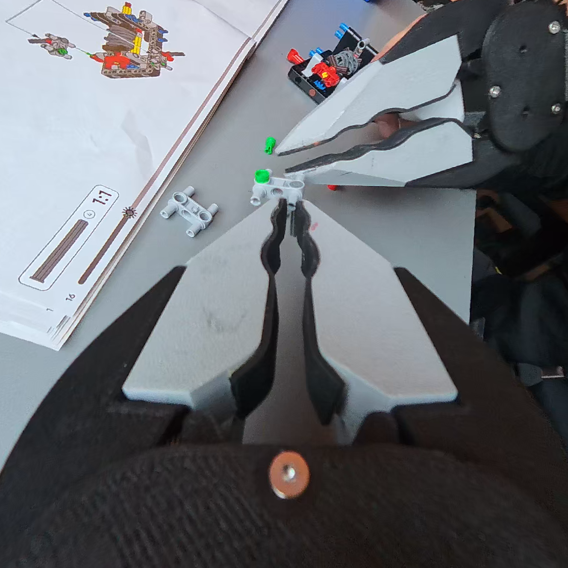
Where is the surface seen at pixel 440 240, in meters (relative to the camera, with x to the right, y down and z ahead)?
(0.132, -0.039, 0.282)

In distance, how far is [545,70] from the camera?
0.158 m

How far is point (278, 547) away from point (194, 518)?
1.2 cm

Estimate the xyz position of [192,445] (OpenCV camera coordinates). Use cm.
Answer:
(-1.5, 2.5, 6.1)

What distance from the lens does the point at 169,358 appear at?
74 mm

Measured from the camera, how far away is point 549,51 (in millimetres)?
155

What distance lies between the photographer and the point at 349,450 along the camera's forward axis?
5.7 centimetres

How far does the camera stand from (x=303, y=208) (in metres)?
0.120

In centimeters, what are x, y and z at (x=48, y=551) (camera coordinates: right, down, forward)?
(-2.9, 3.2, 4.9)

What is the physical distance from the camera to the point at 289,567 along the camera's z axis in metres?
0.047

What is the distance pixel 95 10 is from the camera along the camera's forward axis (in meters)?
0.199

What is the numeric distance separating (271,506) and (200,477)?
0.011 m

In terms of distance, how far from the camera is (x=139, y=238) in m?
0.168

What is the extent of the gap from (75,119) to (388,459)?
0.202 meters

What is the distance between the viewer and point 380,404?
6.7 cm
